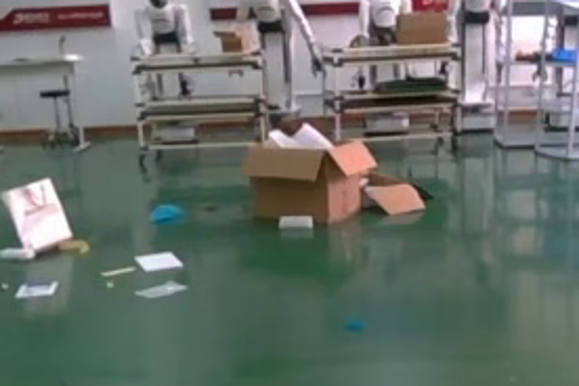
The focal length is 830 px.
From the image, the width of the box located at 296,181 is estimated at 0.35 m.
The depth of the box located at 296,181 is 4.24 m.
In real life, the box located at 296,181 is about 0.56 m long.
